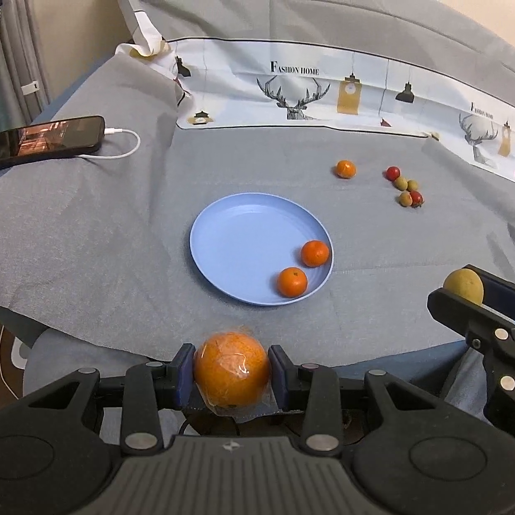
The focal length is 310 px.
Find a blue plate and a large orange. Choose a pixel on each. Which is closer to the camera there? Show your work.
Blue plate: at (242, 231), depth: about 44.5 cm
Large orange: at (230, 375), depth: about 12.0 cm
Compare the depths: 12.0 < 44.5
Closer to the camera: large orange
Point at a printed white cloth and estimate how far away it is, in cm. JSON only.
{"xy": [366, 99], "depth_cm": 67.0}
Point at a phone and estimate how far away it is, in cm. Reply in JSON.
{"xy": [43, 141], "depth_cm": 29.1}
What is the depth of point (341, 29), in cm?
53.7
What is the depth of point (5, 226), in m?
0.23
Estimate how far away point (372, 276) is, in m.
0.43
